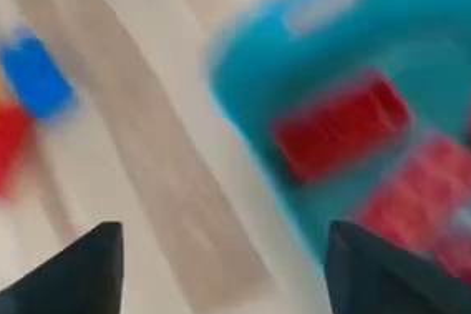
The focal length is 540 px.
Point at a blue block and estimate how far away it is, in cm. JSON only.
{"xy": [42, 87], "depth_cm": 36.3}
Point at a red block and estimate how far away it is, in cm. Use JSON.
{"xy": [329, 133], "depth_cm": 28.0}
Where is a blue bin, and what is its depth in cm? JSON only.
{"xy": [443, 7], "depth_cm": 27.5}
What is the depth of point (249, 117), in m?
0.279
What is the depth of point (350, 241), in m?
0.094
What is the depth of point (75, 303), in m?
0.073
